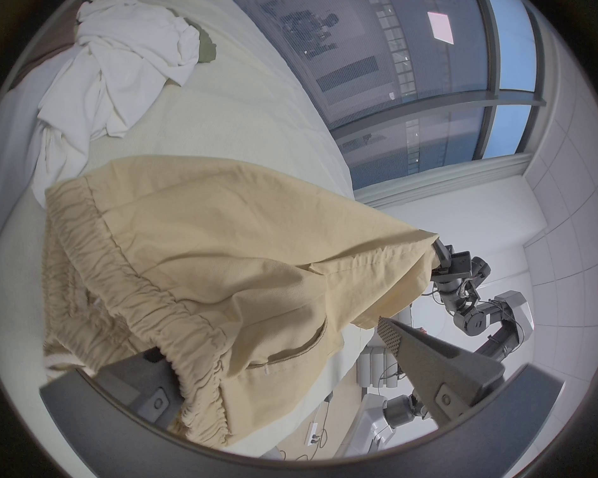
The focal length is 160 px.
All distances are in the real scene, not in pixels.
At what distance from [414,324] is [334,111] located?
264.7cm

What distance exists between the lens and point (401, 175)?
62.54 inches

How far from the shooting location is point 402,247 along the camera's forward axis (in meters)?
0.19

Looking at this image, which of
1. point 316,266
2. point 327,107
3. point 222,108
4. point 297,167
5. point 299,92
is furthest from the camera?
point 327,107

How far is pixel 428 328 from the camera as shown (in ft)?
5.56

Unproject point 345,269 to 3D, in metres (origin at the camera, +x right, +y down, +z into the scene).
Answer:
(0.054, 0.036, 0.188)

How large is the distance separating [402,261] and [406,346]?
6.55 inches

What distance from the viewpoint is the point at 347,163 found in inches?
59.73

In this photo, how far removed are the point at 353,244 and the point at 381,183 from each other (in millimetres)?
1759

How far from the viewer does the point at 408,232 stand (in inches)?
8.42

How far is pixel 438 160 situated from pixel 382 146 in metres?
0.73

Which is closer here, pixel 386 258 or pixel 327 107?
pixel 386 258

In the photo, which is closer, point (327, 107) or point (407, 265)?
point (407, 265)

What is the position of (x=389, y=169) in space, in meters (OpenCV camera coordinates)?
(0.969, -0.742, 1.543)

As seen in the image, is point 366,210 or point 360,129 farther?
point 360,129

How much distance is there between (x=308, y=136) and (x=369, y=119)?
961mm

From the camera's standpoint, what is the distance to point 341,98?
1.00 m

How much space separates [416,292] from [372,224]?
149 millimetres

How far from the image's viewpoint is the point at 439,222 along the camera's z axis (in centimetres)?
157.1

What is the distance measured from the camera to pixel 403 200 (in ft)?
5.71

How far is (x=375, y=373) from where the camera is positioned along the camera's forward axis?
70.66 inches

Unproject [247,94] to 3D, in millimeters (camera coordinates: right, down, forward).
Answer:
(-107, -301, 265)

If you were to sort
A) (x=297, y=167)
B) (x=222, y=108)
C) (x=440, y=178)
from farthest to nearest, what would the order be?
(x=440, y=178)
(x=297, y=167)
(x=222, y=108)
